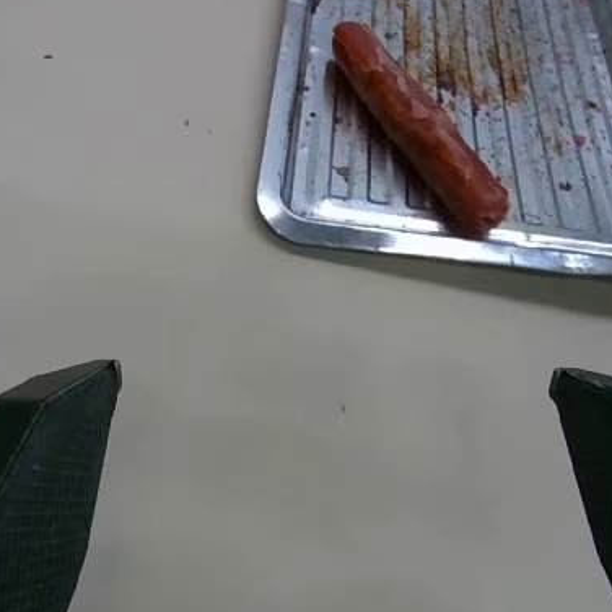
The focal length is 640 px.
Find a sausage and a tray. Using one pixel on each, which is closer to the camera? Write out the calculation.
Sausage: pixel (476, 199), depth ~ 17.9 cm
Tray: pixel (523, 43), depth ~ 23.5 cm
Compare the depths: 17.9 < 23.5
Closer: sausage
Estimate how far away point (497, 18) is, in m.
0.24
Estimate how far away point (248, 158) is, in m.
0.19
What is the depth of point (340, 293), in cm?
17.0
